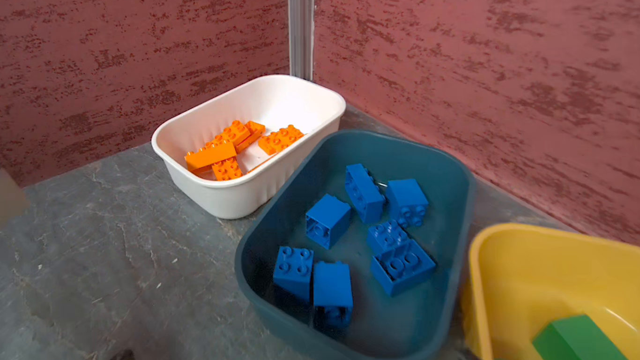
[request] Assuming the white tub seen at column 278, row 101 stays put, should the blue brick seen at column 328, row 219 be carried down or up in the picture to reach it?
[reply] Up
[request] What vertical direction in the picture is the yellow tub seen at column 543, row 273 from the white tub seen at column 278, row 101, up or down?
[reply] Down
[request] Is the white tub seen at column 278, row 101 farther from the camera than the yellow tub seen at column 543, row 273? Answer farther if so, closer if not.
[reply] Farther
